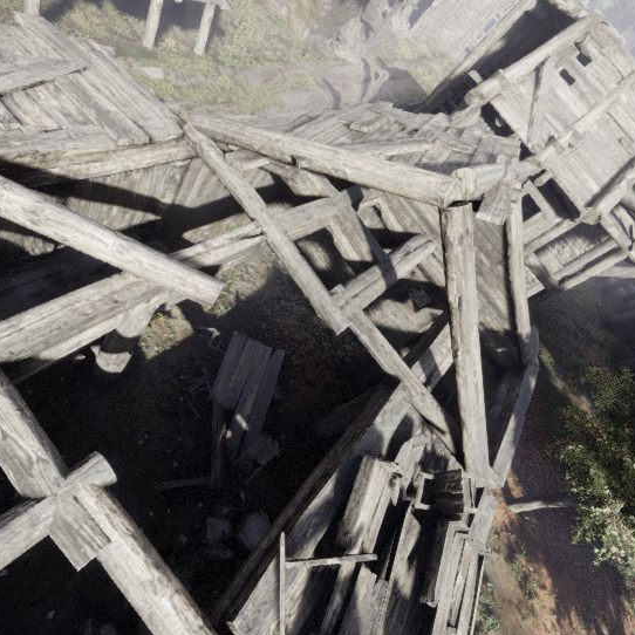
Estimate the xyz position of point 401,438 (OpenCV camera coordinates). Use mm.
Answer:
(1475, 2101, 6575)

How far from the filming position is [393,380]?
733cm

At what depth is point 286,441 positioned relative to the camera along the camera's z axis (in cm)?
967

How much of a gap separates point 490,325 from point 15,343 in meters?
10.0

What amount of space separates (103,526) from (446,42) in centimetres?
5047

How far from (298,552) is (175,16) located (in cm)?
2292

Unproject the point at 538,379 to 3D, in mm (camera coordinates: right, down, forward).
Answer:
(9699, 2677, 16151)

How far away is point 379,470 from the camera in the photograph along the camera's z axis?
5.23 meters

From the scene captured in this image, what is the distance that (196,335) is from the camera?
33.7 ft

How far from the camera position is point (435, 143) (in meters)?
6.98

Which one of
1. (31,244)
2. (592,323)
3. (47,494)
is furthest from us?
(592,323)

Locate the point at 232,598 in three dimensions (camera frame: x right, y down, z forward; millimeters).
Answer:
(-974, 3258, 4575)

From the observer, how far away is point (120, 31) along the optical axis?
50.8 feet

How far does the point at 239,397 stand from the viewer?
32.4 ft

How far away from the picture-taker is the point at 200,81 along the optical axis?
54.4 feet

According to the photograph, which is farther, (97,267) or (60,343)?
(97,267)

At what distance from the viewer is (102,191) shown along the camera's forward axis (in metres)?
7.05

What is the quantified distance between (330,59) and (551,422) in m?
25.8

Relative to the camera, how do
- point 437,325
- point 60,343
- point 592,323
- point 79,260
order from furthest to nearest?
point 592,323 > point 437,325 > point 79,260 > point 60,343

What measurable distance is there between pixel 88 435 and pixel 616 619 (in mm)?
14066

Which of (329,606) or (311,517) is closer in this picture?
(329,606)

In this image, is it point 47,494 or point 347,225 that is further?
point 347,225

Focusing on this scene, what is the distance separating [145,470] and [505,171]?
8935 millimetres
